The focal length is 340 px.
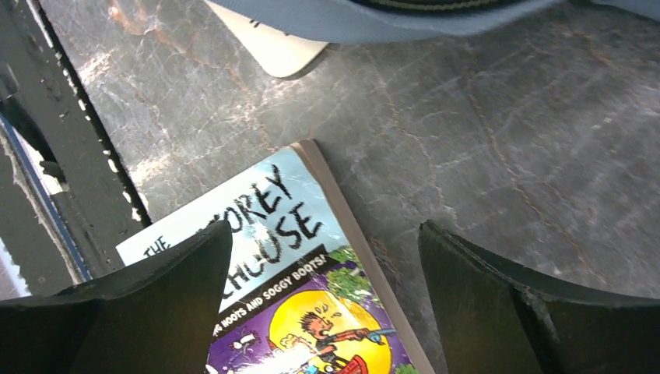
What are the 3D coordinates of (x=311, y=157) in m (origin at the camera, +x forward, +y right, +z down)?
(0.157, -0.008, -0.014)

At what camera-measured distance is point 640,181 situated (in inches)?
5.53

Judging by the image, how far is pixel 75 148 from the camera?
0.210 metres

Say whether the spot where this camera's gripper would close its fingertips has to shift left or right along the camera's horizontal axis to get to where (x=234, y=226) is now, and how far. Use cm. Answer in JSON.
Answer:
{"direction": "left", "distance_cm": 4.4}

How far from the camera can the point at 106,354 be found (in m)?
0.065

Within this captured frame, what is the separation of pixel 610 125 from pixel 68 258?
312mm

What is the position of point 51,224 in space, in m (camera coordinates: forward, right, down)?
(0.222, -0.184, 0.024)

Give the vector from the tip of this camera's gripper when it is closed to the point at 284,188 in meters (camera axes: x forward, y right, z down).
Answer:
(0.002, -0.018, -0.017)

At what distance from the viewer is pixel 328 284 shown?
0.156 meters

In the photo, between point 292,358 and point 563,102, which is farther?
point 292,358

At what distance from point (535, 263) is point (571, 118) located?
2.62 inches

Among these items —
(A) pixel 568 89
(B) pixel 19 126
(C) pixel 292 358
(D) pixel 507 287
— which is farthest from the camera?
(B) pixel 19 126

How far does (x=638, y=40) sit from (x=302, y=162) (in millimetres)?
143

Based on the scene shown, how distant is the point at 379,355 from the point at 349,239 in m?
0.057

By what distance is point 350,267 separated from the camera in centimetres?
15.2

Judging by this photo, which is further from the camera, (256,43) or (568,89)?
(256,43)

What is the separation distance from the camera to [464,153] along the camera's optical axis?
15.5 cm

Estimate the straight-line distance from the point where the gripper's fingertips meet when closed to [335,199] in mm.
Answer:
15

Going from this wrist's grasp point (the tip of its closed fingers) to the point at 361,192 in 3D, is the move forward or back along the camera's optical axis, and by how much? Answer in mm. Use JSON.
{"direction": "forward", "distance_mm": 21}

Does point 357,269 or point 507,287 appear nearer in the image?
point 507,287

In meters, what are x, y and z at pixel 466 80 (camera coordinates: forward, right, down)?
(0.150, 0.062, -0.048)

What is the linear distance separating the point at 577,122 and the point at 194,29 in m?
0.190

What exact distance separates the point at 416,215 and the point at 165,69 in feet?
0.517

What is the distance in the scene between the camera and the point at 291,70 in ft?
0.544

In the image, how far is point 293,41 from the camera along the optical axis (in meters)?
0.163

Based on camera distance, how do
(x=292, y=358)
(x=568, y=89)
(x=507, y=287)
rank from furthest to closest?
(x=292, y=358), (x=568, y=89), (x=507, y=287)

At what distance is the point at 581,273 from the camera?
0.152 m
